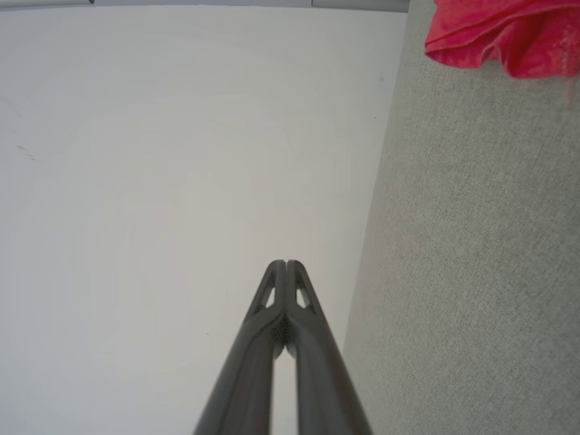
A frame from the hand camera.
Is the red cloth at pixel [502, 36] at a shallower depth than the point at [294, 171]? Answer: yes
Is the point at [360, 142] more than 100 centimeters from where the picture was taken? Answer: no
